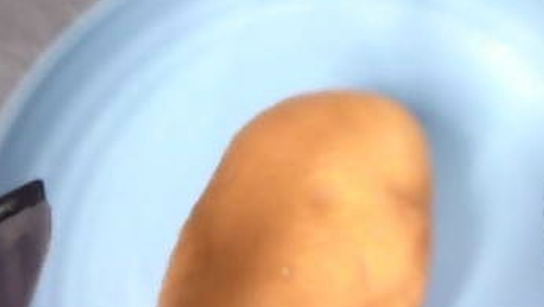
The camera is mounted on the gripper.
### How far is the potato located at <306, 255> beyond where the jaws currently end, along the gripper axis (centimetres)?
~1.0 cm

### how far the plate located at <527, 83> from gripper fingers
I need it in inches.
~4.1 in

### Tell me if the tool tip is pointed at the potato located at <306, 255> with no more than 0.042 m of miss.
yes

